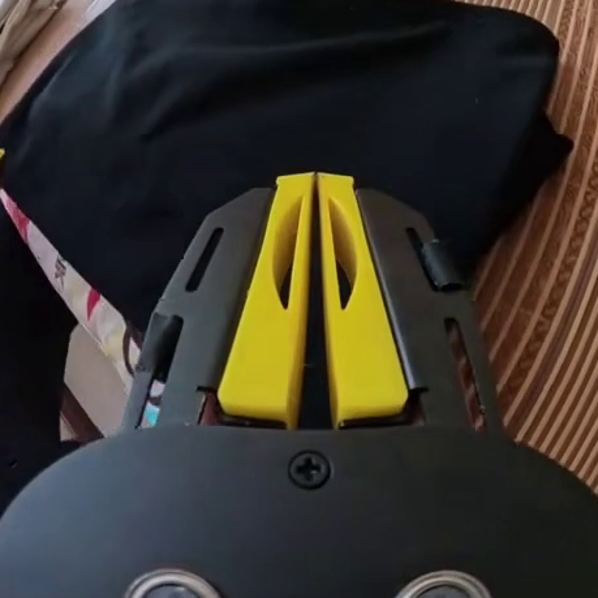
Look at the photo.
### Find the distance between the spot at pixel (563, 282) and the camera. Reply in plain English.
The spot at pixel (563, 282) has a depth from the camera of 8.7 in.

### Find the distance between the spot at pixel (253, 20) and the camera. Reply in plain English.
The spot at pixel (253, 20) has a depth from the camera of 11.1 in.

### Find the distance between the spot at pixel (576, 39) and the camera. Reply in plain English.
The spot at pixel (576, 39) has a depth from the camera of 8.6 in.

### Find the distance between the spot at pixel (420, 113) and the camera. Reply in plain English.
The spot at pixel (420, 113) has a depth from the camera of 9.3 in.

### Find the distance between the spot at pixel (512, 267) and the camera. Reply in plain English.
The spot at pixel (512, 267) has a depth from the camera of 9.2 in.

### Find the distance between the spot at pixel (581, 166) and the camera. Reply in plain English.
The spot at pixel (581, 166) has a depth from the camera of 8.6 in.

